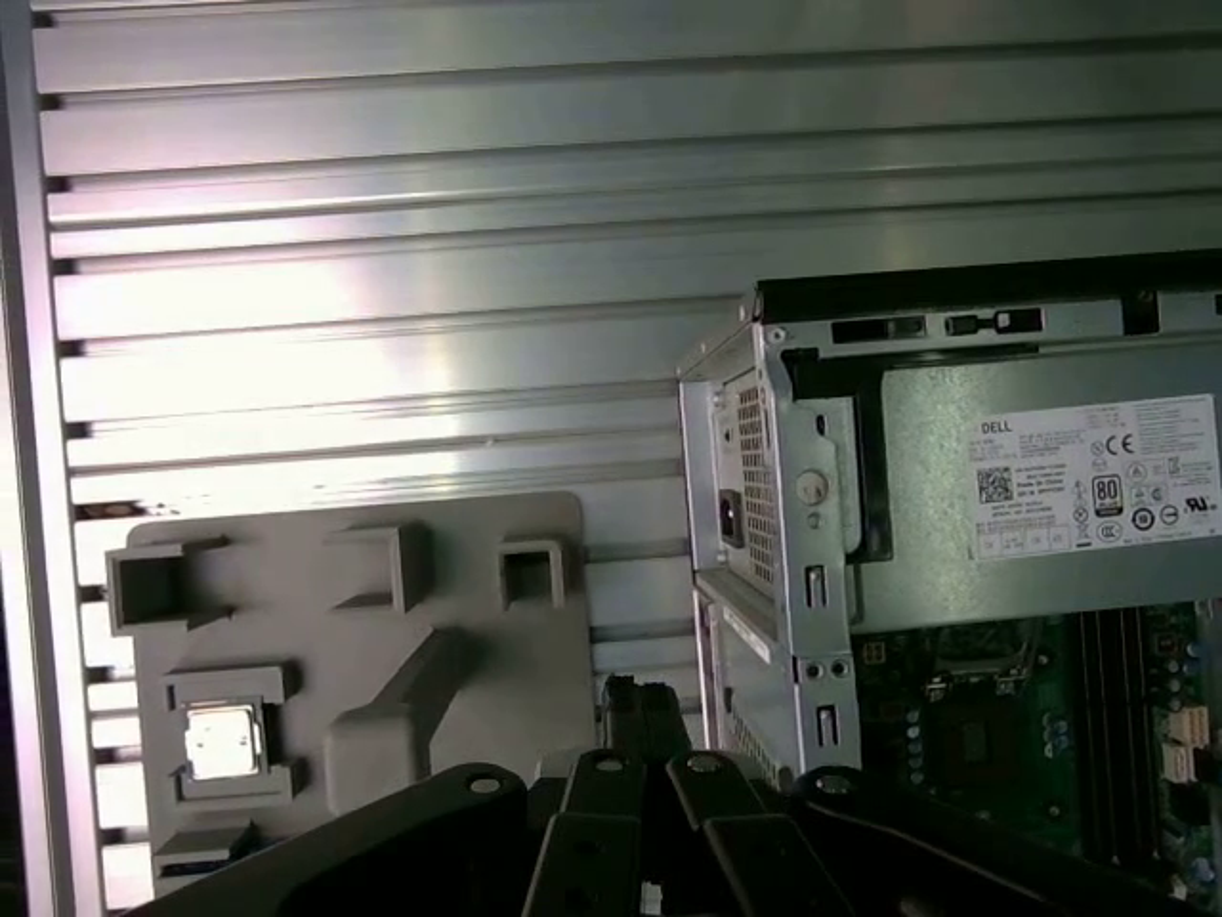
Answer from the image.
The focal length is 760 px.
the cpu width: 3.4 centimeters
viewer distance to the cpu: 34.9 centimeters
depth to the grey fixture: 36.3 centimeters
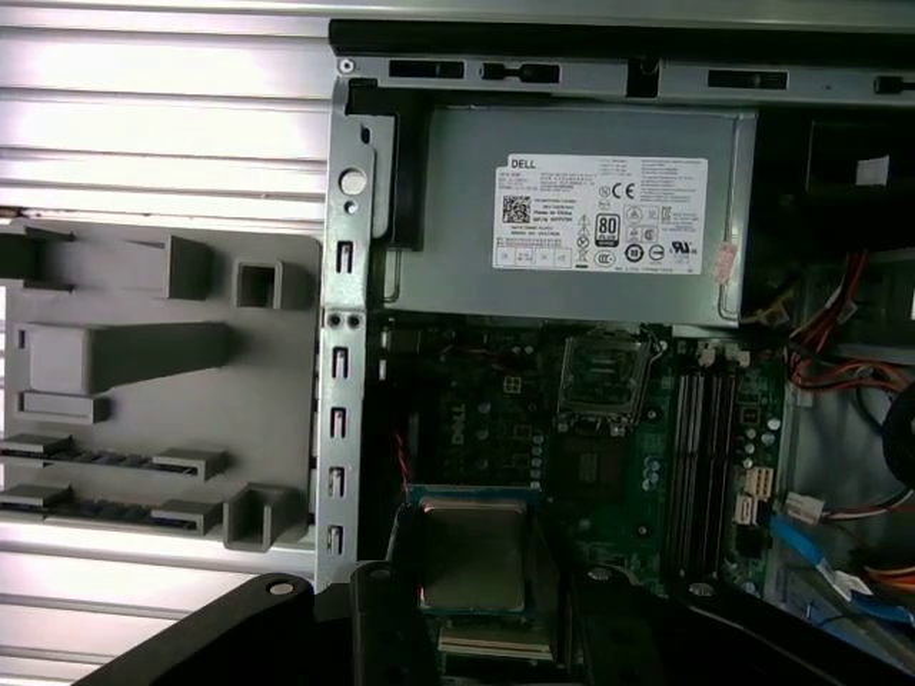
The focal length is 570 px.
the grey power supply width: 7.8 centimeters
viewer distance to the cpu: 15.7 centimeters
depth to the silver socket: 35.5 centimeters
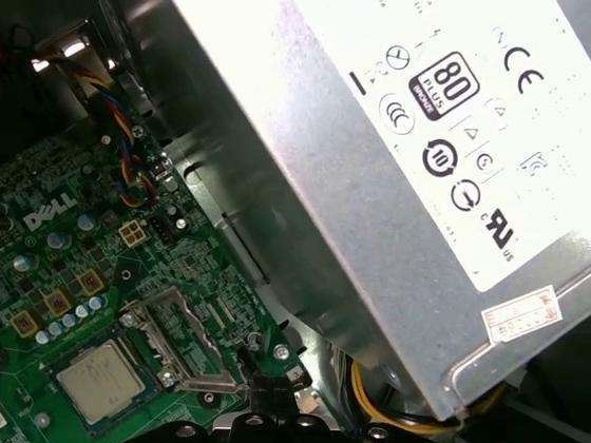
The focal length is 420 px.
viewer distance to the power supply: 7.4 centimeters
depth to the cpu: 20.3 centimeters
